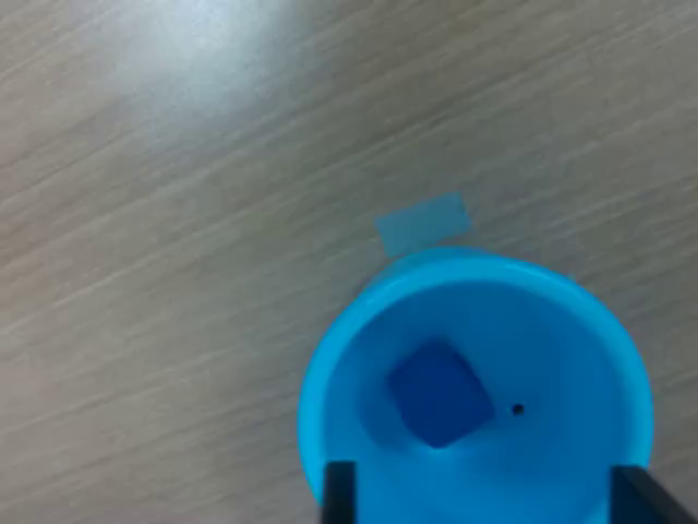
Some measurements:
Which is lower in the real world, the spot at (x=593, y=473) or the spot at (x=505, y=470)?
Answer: the spot at (x=505, y=470)
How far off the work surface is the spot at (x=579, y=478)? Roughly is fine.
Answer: roughly 6 cm
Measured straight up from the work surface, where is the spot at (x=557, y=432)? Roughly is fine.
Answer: roughly 3 cm
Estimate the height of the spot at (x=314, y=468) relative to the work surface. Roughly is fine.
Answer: roughly 7 cm
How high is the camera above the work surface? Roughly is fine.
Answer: roughly 25 cm
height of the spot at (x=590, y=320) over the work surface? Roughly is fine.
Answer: roughly 7 cm
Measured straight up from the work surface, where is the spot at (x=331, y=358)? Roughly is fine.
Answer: roughly 7 cm
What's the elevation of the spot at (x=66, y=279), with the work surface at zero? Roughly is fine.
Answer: roughly 0 cm
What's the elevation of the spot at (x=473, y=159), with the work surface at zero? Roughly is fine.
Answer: roughly 0 cm
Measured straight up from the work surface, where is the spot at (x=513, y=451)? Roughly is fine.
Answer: roughly 2 cm
